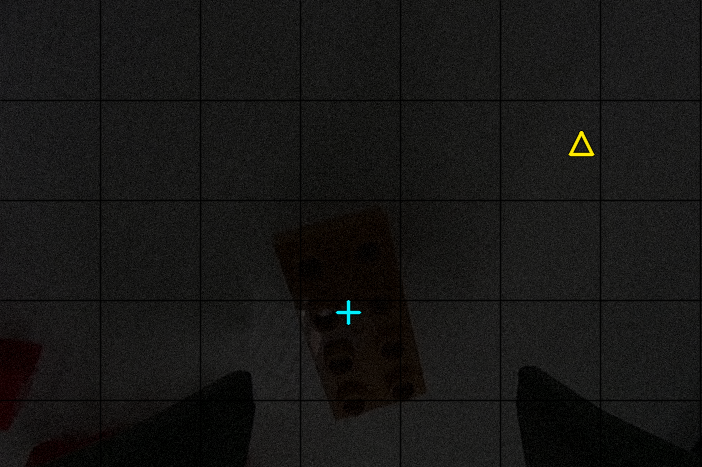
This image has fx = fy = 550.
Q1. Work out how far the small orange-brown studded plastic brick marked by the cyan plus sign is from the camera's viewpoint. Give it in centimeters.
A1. 15.8 centimeters

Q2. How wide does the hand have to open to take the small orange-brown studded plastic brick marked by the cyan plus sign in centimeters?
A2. 3.0 centimeters

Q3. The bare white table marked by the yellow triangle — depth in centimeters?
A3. 16.0 centimeters

